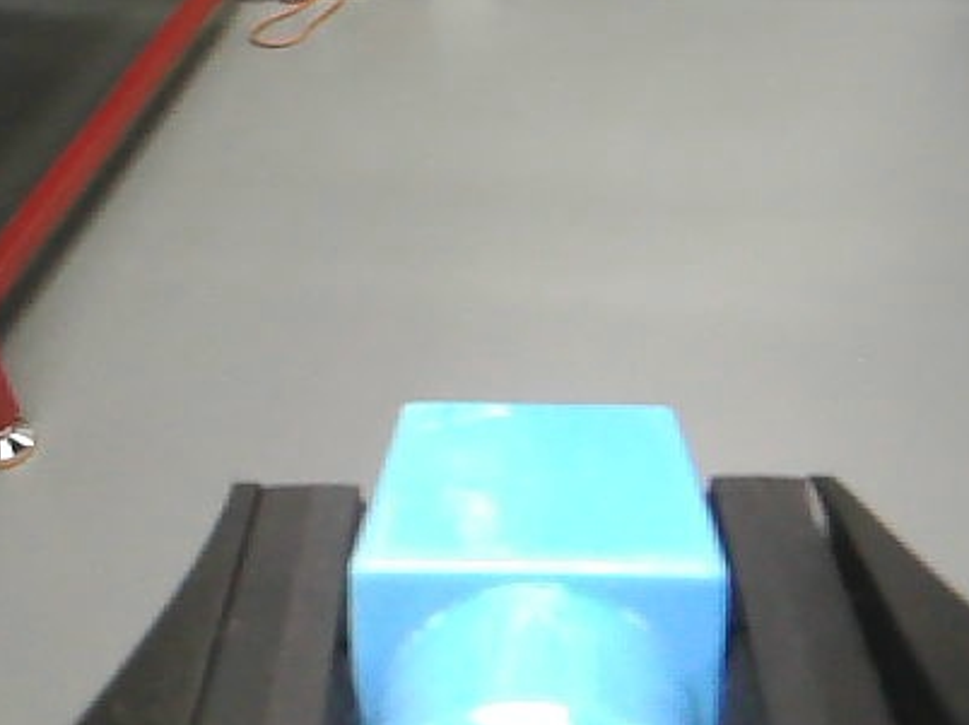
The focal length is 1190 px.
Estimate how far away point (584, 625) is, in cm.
9.3
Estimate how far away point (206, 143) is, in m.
2.160
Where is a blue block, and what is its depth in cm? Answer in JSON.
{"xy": [538, 574], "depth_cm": 9.5}
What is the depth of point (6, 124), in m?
2.226
